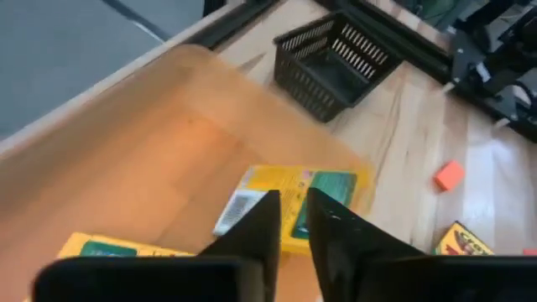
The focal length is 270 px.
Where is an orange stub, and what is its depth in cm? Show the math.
Position in the image: (450, 175)
Endpoints: (442, 168), (458, 183)
Apparent size = √((458 - 442)² + (183 - 168)²) = 22 px
Actual size ≈ 2.5 cm
Depth = focal length · actual size / apparent size = 270 · 2.5 / 22 = 30.7 cm
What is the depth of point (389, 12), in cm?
54.8
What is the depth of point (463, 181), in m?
0.351
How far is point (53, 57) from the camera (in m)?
1.165
